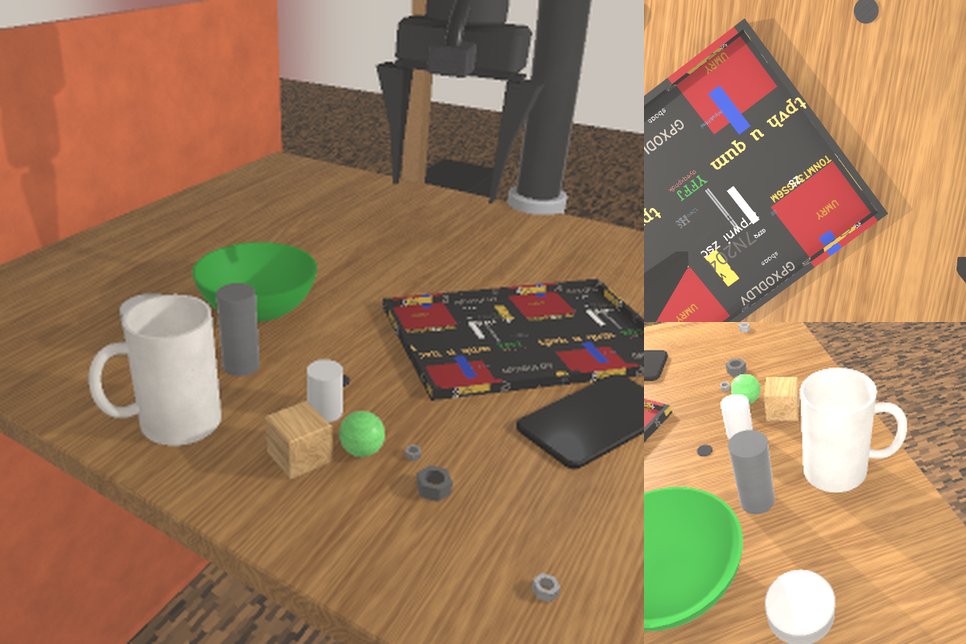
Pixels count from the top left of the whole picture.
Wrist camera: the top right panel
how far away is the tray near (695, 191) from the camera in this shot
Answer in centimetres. 28.6 centimetres.
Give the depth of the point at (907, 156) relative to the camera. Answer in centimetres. 29.5 centimetres.
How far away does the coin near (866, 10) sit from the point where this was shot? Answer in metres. 0.279 metres.
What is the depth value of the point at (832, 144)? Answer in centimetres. 27.8 centimetres.
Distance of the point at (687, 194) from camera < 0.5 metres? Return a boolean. True
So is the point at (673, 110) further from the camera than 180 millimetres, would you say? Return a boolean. True
